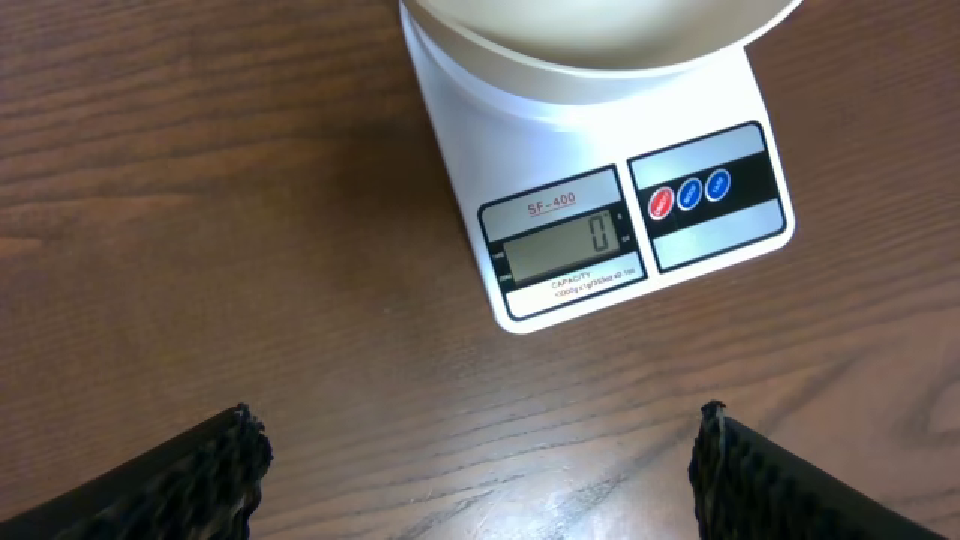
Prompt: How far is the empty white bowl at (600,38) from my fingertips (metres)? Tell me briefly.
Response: 0.180 meters in a straight line.

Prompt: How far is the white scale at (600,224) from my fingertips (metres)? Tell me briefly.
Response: 0.150 meters in a straight line.

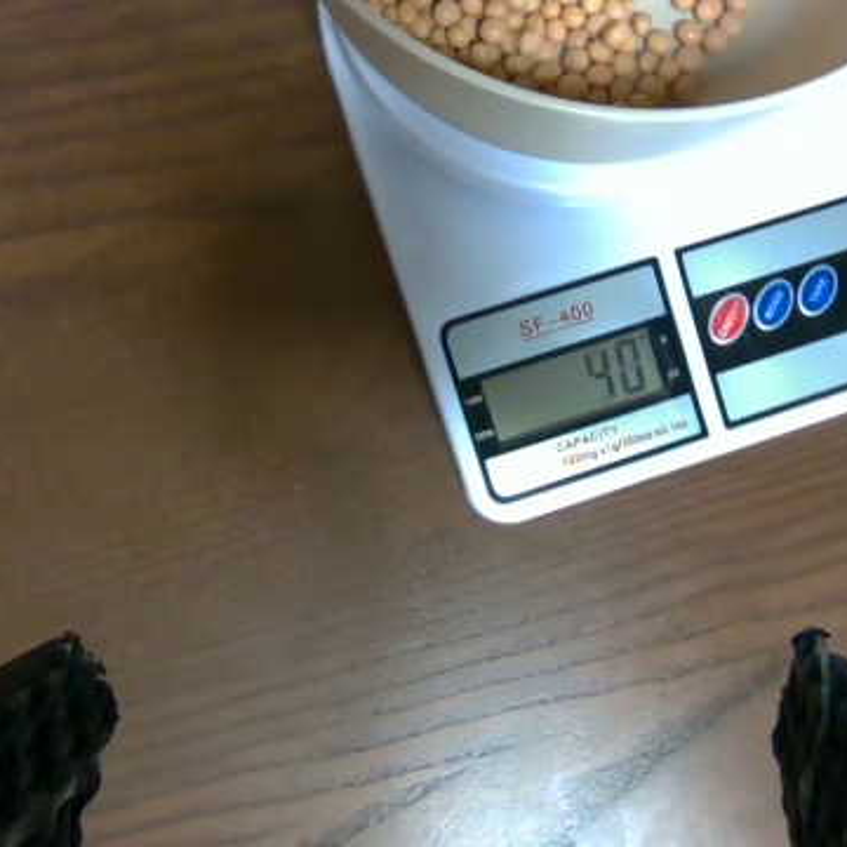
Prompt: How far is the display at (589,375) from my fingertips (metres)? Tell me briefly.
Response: 0.143 meters in a straight line.

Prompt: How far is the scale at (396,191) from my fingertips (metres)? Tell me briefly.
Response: 0.161 meters in a straight line.

